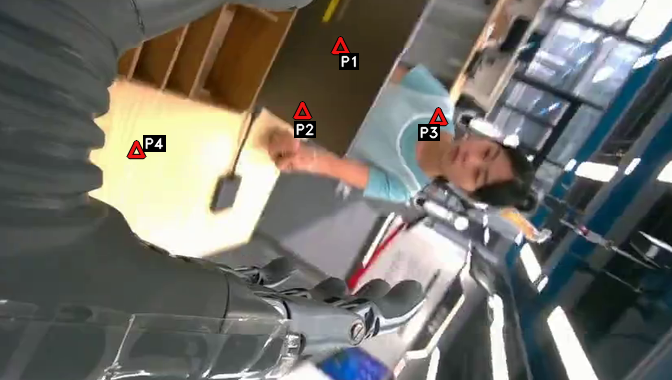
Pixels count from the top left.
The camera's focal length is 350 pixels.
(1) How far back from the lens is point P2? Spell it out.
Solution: Forty-five centimetres
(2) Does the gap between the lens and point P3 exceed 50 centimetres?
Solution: Yes
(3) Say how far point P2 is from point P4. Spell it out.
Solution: Twenty-one centimetres
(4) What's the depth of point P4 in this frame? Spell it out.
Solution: Forty-four centimetres
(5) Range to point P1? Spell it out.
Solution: Forty-two centimetres
